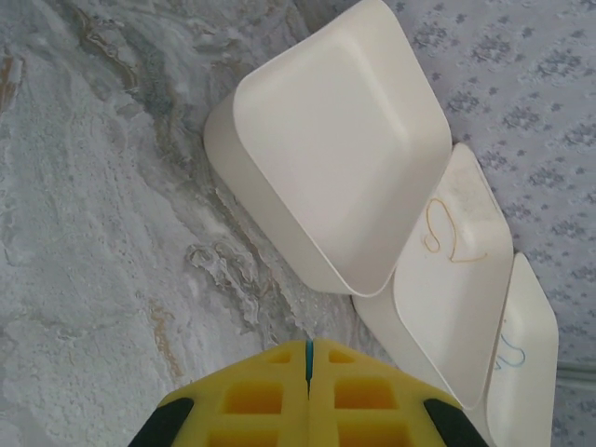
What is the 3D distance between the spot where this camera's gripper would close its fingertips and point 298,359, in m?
0.015

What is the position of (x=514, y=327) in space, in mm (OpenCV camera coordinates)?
(461, 225, 788)

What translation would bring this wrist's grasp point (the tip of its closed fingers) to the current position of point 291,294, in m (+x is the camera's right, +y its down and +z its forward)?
(-0.014, 0.044, 0.314)

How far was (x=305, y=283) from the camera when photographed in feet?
1.334

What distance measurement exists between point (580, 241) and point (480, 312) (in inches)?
8.96

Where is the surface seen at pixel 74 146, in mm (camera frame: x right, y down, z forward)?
(-180, -61, 286)

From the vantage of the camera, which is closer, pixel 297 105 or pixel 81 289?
pixel 81 289

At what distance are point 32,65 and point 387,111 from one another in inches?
18.45

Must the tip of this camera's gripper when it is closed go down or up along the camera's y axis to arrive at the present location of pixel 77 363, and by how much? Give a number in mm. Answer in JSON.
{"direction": "down", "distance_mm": 67}

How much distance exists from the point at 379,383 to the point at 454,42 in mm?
578

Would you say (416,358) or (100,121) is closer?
(100,121)

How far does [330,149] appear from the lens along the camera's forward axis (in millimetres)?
487

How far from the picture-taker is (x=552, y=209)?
0.623 meters

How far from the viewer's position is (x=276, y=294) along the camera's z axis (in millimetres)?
393

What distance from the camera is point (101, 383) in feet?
0.894

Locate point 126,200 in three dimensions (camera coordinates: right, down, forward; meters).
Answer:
(-0.148, -0.020, 0.306)

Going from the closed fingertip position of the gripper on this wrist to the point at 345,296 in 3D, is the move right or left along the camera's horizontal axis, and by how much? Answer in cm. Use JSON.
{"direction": "right", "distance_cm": 5.4}

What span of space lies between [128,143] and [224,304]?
16.9cm

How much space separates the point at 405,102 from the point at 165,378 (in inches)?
19.83

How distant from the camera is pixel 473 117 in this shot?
1.915ft

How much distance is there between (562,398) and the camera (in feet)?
2.770

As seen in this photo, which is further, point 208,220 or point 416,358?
point 416,358

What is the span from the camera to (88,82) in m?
0.300

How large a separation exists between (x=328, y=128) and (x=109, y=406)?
389mm

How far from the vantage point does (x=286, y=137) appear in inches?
17.24

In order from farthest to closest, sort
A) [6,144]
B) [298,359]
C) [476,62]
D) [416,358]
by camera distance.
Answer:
[476,62]
[416,358]
[6,144]
[298,359]

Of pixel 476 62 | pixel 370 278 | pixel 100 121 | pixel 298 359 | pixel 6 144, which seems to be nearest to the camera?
pixel 298 359
